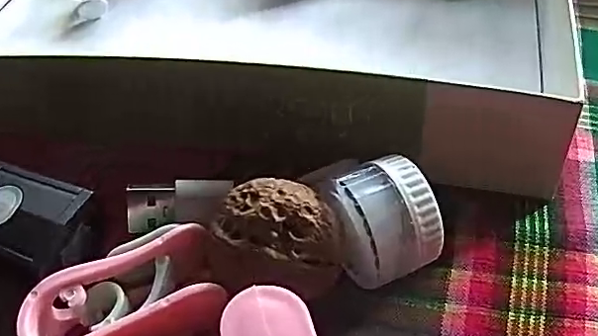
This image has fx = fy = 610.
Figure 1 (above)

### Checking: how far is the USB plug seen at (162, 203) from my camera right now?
13.9 centimetres

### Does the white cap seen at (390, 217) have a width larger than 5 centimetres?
No

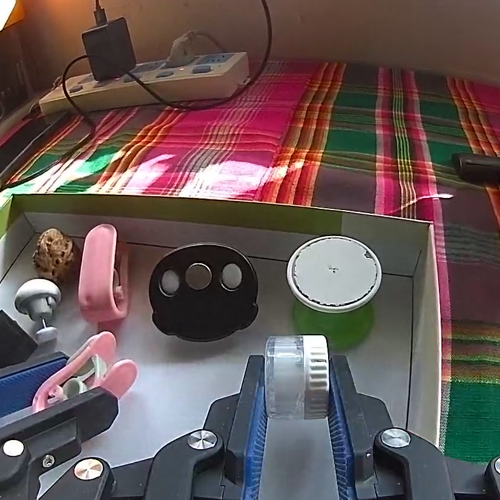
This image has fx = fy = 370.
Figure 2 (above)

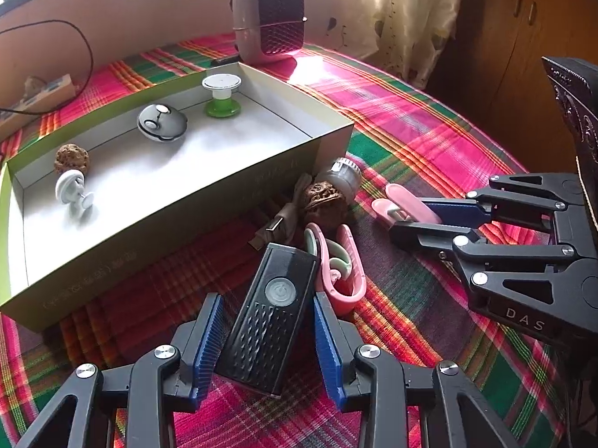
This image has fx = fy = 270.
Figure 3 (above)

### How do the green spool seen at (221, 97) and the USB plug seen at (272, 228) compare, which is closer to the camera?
The USB plug

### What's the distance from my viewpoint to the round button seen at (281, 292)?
11.1 centimetres

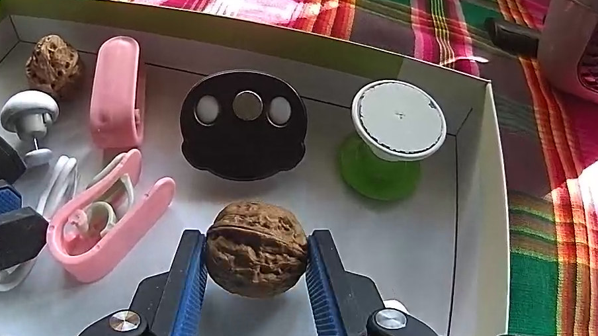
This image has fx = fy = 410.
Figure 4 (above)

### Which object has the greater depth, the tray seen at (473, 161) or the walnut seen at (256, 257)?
The tray

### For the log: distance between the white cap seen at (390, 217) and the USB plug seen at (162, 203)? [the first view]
5.6 centimetres

